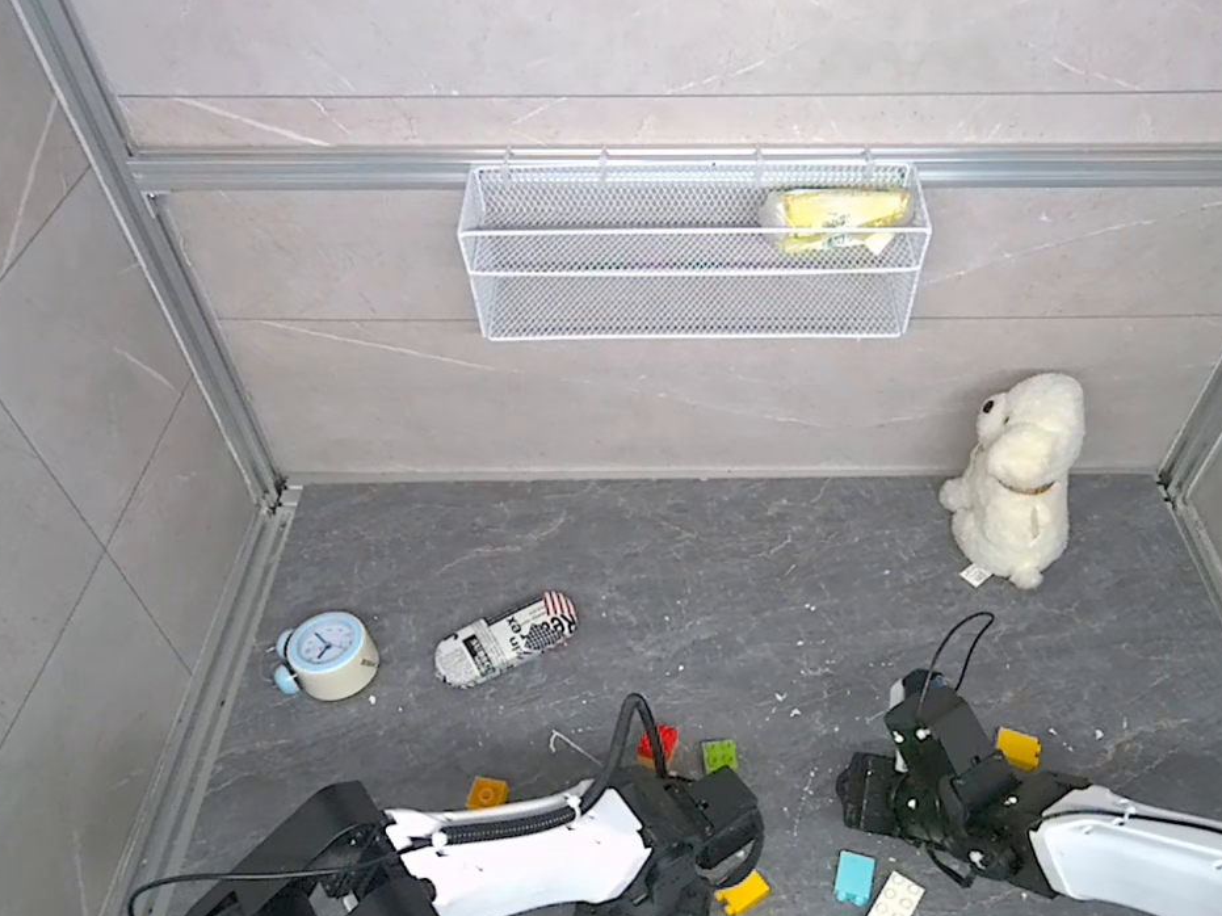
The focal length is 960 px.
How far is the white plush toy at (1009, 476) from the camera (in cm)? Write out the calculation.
Actual size ≈ 22.6 cm
Opposite edges: (995, 575), (1023, 377)
Size in pixels = √((1023 - 995)² + (575 - 377)²) = 200 px
Depth = focal length · actual size / size in pixels = 960 · 22.6 / 200 = 108.5 cm
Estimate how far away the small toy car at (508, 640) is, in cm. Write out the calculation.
Actual size ≈ 16.5 cm
Opposite edges: (436, 670), (579, 610)
Size in pixels = √((579 - 436)² + (670 - 610)²) = 155 px
Depth = focal length · actual size / size in pixels = 960 · 16.5 / 155 = 102.2 cm
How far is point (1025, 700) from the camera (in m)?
1.026
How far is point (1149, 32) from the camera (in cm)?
85.5
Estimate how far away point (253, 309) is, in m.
1.079
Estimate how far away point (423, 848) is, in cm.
49.3
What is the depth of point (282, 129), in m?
0.919
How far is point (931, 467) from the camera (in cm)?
126.3
